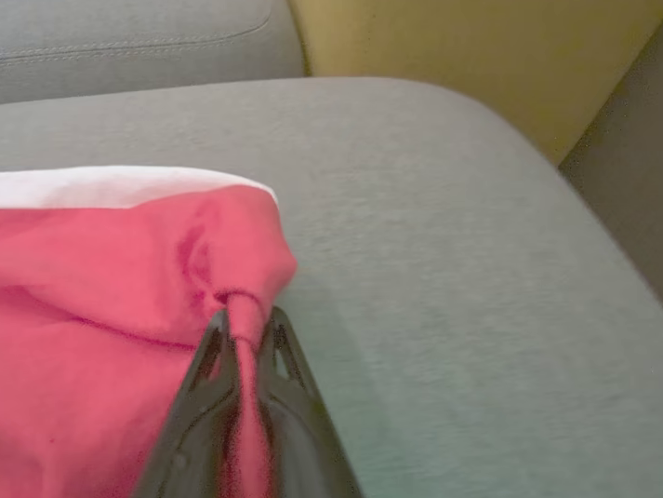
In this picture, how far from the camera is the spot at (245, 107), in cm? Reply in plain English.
The distance from the camera to the spot at (245, 107) is 30.0 centimeters.
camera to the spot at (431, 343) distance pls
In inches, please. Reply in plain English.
Relative to the camera, the spot at (431, 343) sits at a depth of 7.8 inches.
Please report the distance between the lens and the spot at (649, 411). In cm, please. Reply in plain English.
The spot at (649, 411) lies at roughly 20.1 centimeters from the camera.
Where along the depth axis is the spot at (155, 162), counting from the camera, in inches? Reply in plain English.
The z-distance from the camera to the spot at (155, 162) is 9.6 inches.
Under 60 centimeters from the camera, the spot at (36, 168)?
yes
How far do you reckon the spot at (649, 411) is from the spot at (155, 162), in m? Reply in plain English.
Measured point to point, the spot at (649, 411) and the spot at (155, 162) are 0.253 meters apart.
